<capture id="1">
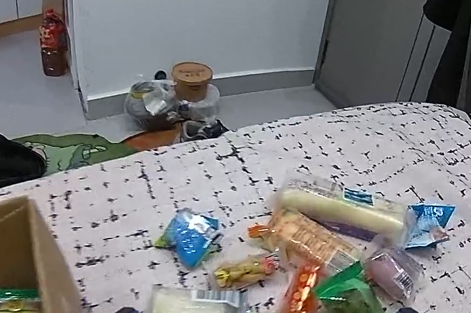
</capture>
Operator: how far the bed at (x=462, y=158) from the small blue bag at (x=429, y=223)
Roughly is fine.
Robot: 0.18 metres
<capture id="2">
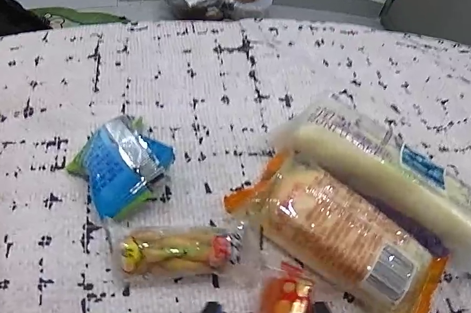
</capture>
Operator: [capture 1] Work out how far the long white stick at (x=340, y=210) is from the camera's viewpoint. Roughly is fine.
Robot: 0.35 metres
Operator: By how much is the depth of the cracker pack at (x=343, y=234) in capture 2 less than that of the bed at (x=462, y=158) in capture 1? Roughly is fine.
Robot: 0.30 metres
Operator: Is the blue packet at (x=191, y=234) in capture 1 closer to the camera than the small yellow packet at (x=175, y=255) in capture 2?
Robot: No
